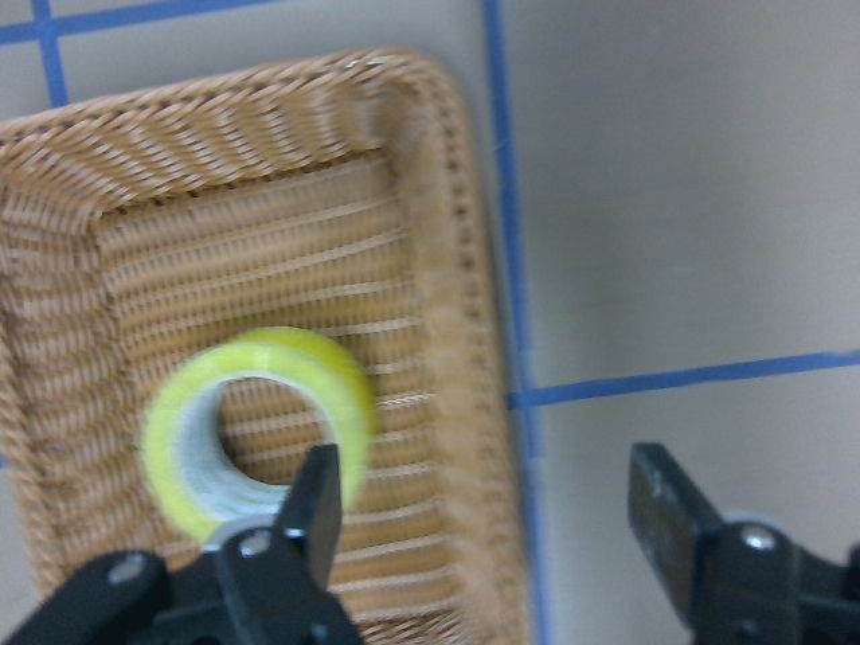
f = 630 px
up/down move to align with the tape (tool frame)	8.6 centimeters down
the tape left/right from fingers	14.1 centimeters to the left
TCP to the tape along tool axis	15.5 centimeters
